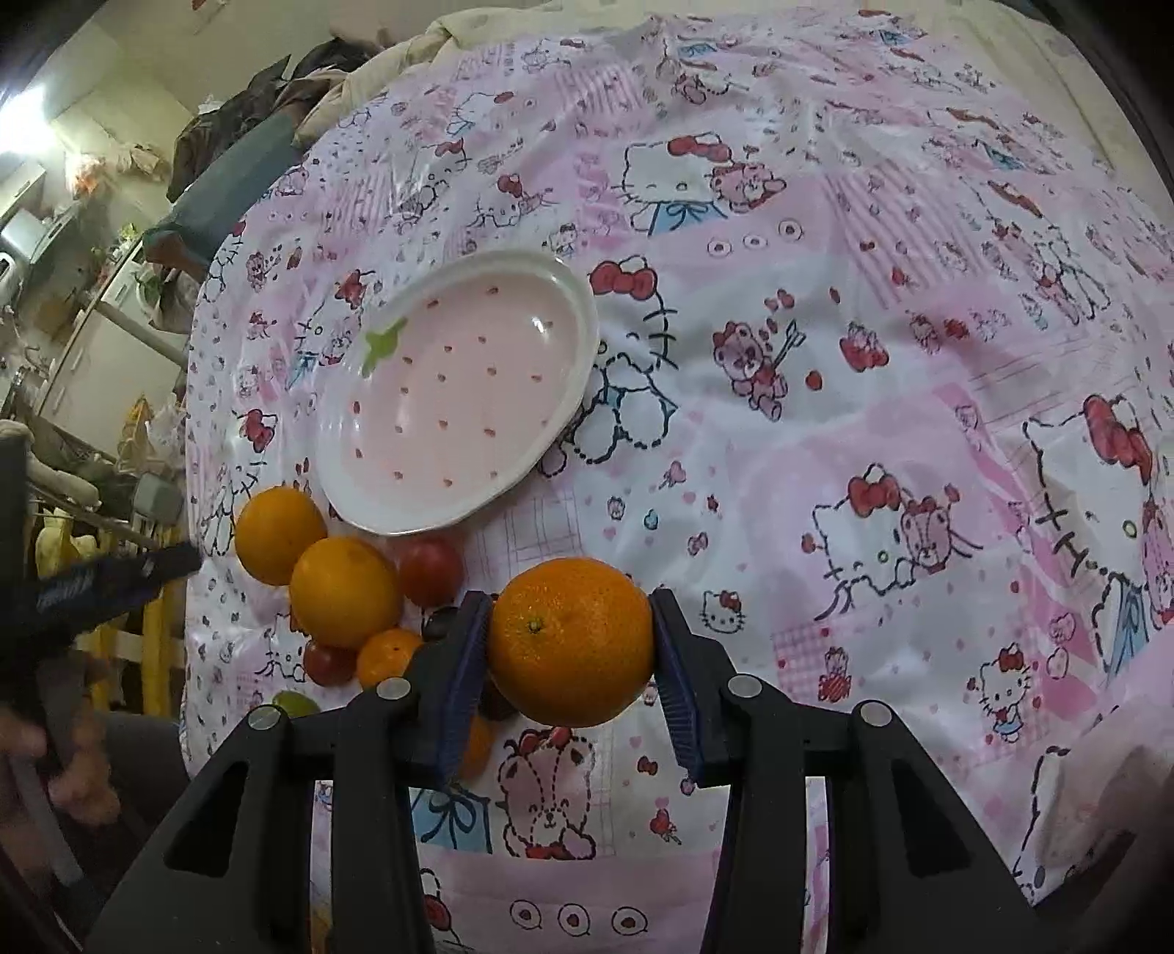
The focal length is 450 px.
Range to the large orange at (x=572, y=624)? Answer in centimetres.
about 9.8 centimeters
What's the length of the vector from the cloth at (x=874, y=415) to the pink strawberry plate at (x=458, y=382)? Answer in centimetres.
about 23.7 centimeters
Width of the large orange at (x=572, y=624) greater than 9 centimeters? Return a boolean.
false
